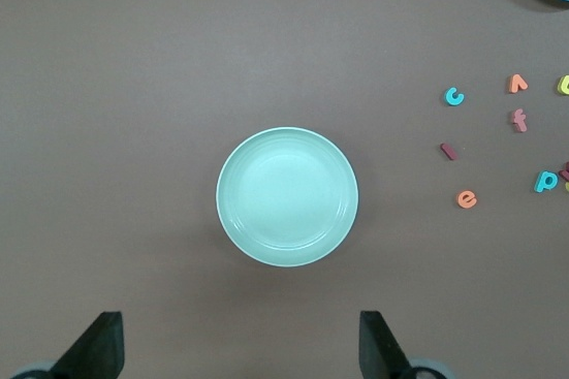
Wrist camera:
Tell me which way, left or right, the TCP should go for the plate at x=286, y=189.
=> Right.
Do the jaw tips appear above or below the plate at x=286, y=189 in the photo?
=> Below.
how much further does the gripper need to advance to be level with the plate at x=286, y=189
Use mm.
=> 413 mm.
